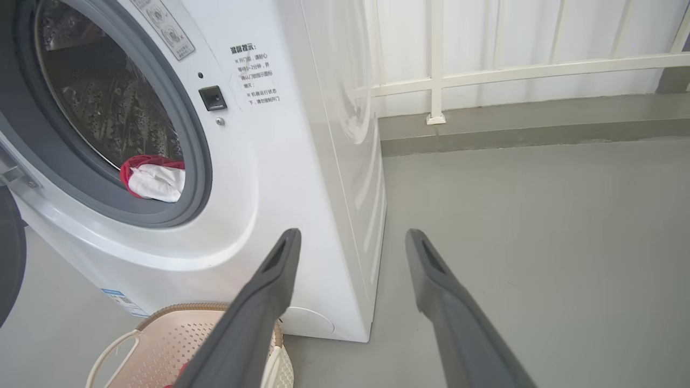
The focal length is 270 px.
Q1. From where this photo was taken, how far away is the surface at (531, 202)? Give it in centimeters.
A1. 70.2

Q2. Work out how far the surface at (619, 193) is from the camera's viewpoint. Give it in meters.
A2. 0.657

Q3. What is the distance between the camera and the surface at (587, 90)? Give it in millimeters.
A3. 982

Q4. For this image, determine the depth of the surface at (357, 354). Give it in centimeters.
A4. 48.1

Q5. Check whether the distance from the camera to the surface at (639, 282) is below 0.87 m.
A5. Yep.

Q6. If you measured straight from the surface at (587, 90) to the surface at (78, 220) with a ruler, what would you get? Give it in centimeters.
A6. 156.9

